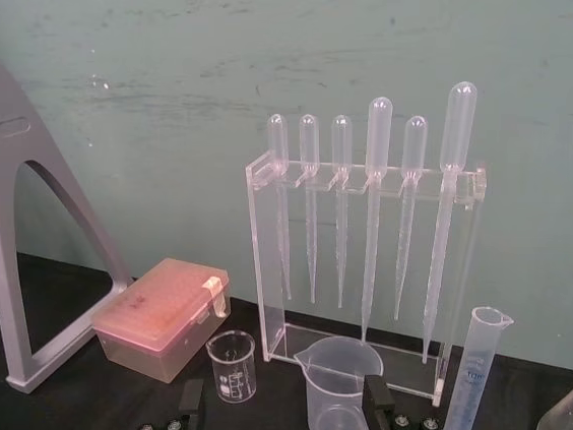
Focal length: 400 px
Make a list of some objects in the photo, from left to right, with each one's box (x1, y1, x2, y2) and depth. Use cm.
- pink plastic box: [92, 258, 230, 383], 35.1 cm
- clear plastic beaker: [206, 330, 256, 404], 34.4 cm
- clear acrylic rack: [246, 151, 487, 406], 40.8 cm
- plastic transfer pipette: [267, 114, 292, 299], 28.2 cm
- plastic transfer pipette: [300, 115, 320, 303], 27.3 cm
- plastic transfer pipette: [331, 115, 353, 308], 26.5 cm
- plastic transfer pipette: [362, 98, 393, 341], 24.3 cm
- plastic transfer pipette: [394, 116, 428, 320], 24.3 cm
- plastic transfer pipette: [423, 82, 476, 364], 22.3 cm

